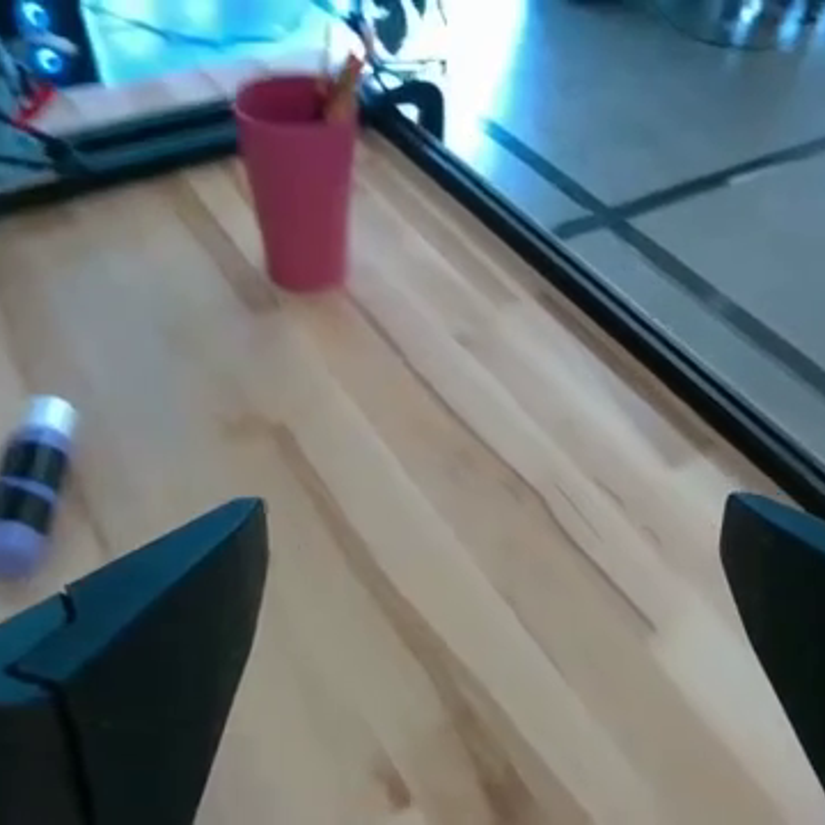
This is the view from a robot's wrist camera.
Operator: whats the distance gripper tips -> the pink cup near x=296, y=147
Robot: around 15.4 in
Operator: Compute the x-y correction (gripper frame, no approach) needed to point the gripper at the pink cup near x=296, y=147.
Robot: 3.9 in left, 1.7 in up
